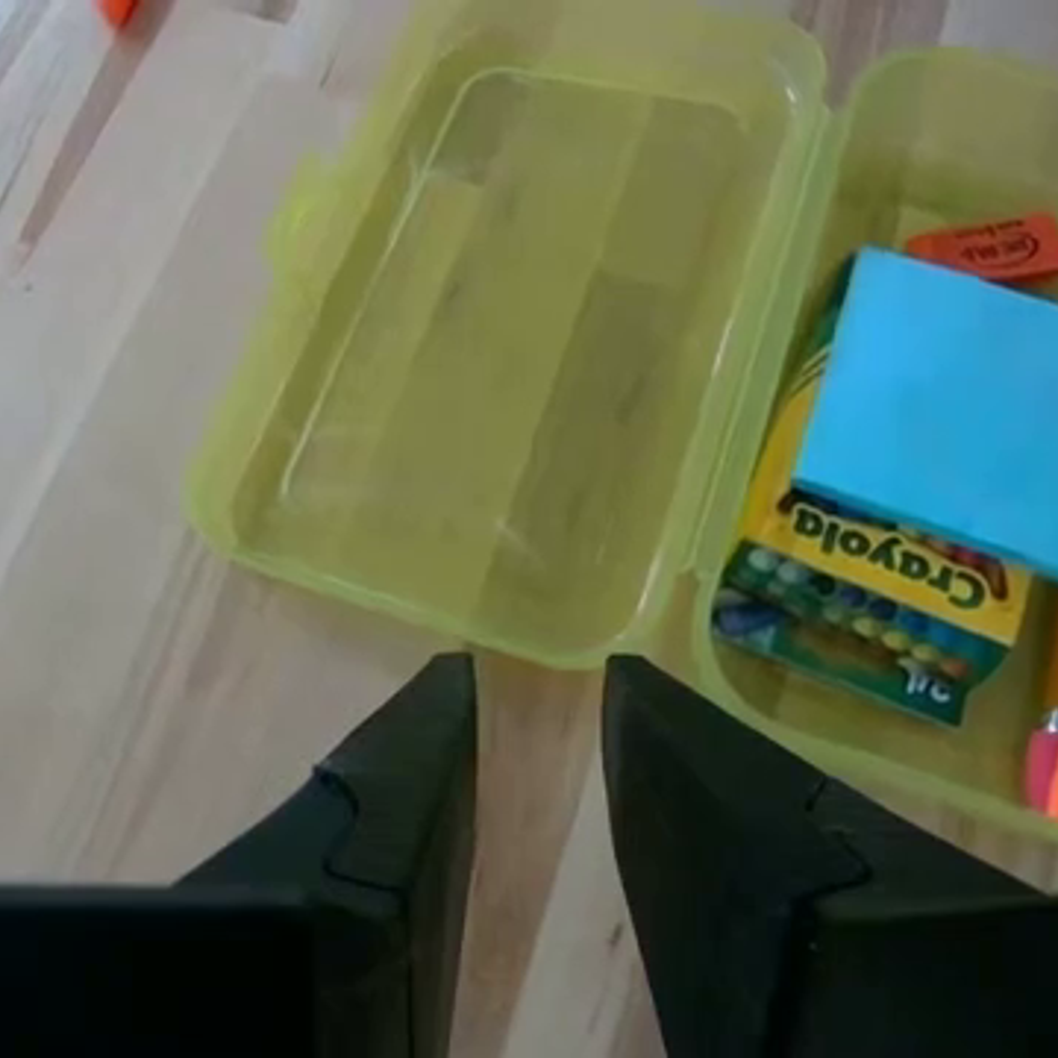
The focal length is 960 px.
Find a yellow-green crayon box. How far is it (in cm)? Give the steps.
Pixel: (856, 601)
Opposite edges: (754, 487), (1028, 592)
Span in pixels = √((1028 - 754)² + (592 - 487)²) = 293 px
True span ≈ 7.3 cm
Distance = focal length × true span / span in pixels = 960 × 7.3 / 293 = 23.9 cm
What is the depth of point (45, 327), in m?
0.30
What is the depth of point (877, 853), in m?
0.06
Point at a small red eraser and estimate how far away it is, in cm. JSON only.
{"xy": [1012, 251], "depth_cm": 29.7}
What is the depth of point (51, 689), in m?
0.27
